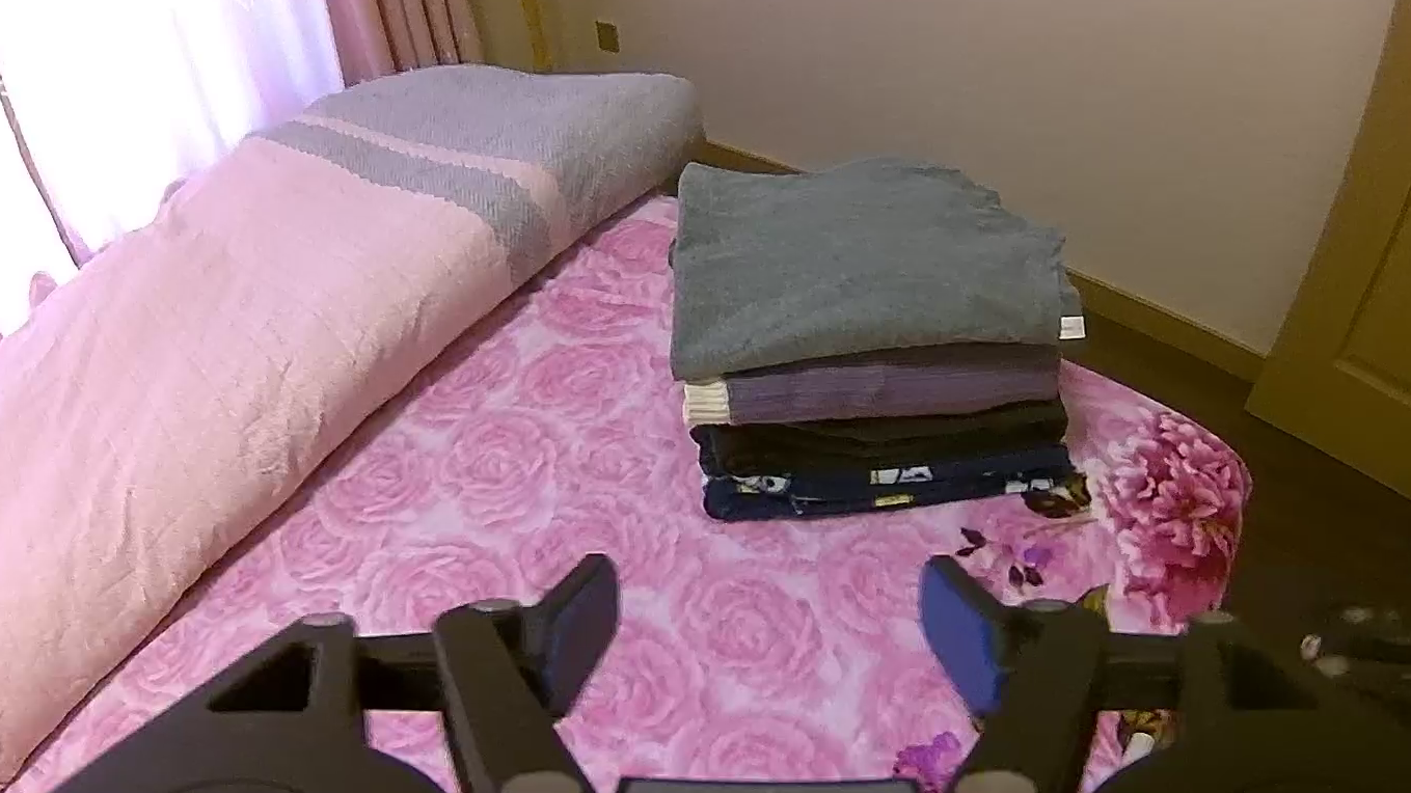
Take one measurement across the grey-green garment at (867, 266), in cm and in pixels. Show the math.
Actual size ≈ 31.3 cm
Endpoints: (675, 273), (1061, 260)
Apparent size = sqrt((1061 - 675)^2 + (273 - 260)^2) = 386 px
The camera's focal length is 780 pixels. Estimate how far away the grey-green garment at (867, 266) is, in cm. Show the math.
Distance = focal length * actual size / apparent size = 780 * 31.3 / 386 = 63.2 cm
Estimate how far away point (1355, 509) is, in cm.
124.3
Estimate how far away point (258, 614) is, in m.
0.591
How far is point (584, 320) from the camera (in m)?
0.845
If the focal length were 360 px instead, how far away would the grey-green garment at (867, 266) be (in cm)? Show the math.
Distance = focal length * actual size / apparent size = 360 * 31.3 / 386 = 29.2 cm
